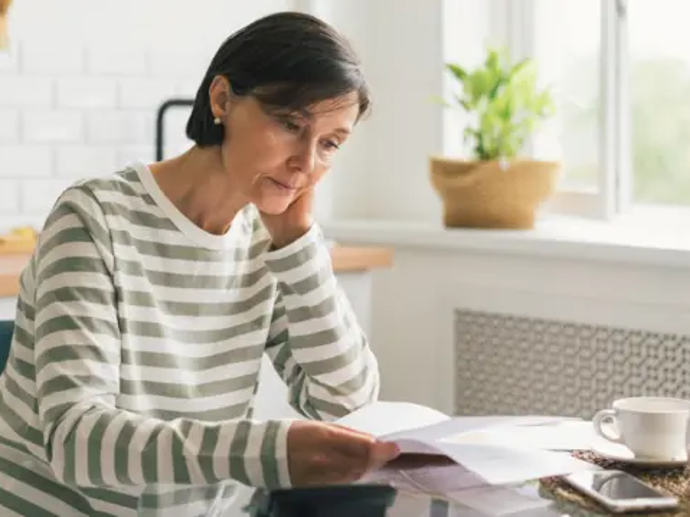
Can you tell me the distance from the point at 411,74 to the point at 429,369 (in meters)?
0.79

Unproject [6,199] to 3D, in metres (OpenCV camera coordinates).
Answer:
(-0.79, -0.14, 3.19)

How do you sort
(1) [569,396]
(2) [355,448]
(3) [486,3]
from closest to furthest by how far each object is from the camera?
1. (2) [355,448]
2. (1) [569,396]
3. (3) [486,3]

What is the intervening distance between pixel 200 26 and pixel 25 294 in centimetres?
198

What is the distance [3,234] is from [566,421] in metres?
1.87

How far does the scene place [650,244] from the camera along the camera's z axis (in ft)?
9.32

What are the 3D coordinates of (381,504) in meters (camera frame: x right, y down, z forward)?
(0.03, 0.23, 1.28)

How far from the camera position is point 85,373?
1.46 meters

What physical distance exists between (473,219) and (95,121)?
3.08 feet

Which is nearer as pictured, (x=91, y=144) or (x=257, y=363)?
(x=257, y=363)

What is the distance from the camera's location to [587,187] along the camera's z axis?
3.44m

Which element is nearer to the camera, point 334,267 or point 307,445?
point 307,445

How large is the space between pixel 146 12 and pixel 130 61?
0.44 ft

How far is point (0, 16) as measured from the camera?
3122 mm

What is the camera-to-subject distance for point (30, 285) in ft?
5.29

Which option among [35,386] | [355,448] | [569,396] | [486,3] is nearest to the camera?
[355,448]

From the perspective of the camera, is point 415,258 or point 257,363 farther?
point 415,258

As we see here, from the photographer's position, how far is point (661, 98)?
324 centimetres

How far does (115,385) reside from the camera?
4.96ft

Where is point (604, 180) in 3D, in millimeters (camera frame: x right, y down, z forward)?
(629, -189, 3338)

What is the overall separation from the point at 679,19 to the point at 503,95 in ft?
1.45

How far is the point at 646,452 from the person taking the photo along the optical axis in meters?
1.49

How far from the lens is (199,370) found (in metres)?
1.72
